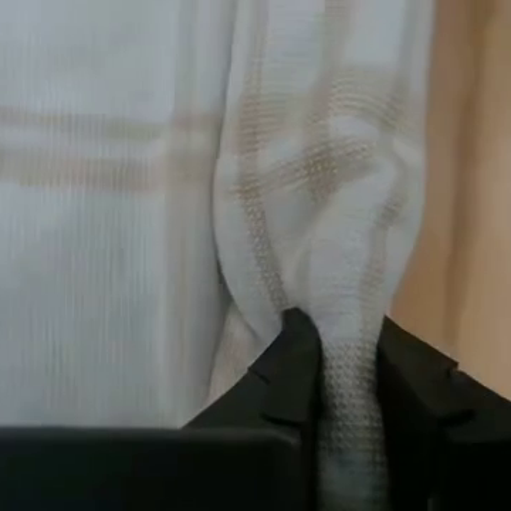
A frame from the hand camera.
how far left right up down to get on the towel at pixel (131, 163)
Use inches.
2 left; 1 up
Is the towel at pixel (131, 163) still farther away than 2.4 inches along the line the tool tip is pointing? Return a boolean.
false
